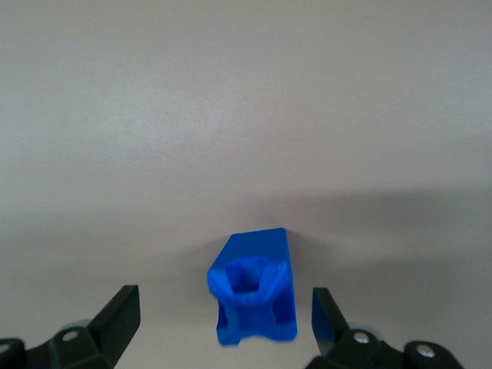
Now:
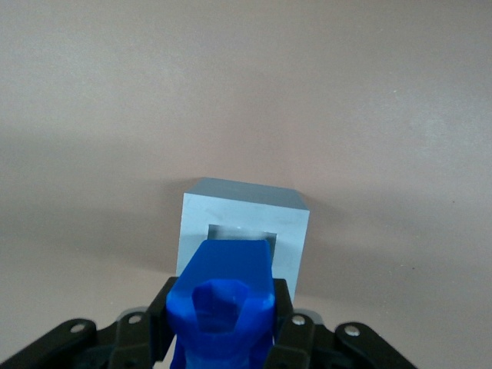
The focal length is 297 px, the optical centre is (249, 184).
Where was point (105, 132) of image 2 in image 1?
[458, 86]
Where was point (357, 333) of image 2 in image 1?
on the gripper
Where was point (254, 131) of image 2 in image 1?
out of view
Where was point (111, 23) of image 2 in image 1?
out of view
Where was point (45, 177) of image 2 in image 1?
[382, 165]
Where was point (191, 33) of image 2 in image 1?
out of view
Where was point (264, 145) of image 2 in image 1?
out of view
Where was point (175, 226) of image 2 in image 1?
out of view
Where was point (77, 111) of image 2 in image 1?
[416, 68]
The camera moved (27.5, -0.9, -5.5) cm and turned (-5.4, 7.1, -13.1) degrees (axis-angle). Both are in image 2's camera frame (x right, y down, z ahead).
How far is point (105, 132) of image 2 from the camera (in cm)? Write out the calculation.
In image 1: (458, 86)
Lens distortion: small
Corrected for the turn = (458, 86) rotated by (5.4, -7.1, 13.1) degrees = (430, 107)
Shift in x = 430 - 105 = 325 px
Pixels from centre = 430 - 249 = 181 px
Depth = (focal length * move right - pixels from centre * move ahead) / shift = (297 * 27.5 - 181 * (-5.5)) / 325 = (8167.5 - (-995.5)) / 325 = 9163 / 325 = 28.2 cm
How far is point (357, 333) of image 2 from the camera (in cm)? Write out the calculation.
In image 1: it moves with the camera, so can't triangulate
Depth ~ 9.9 cm
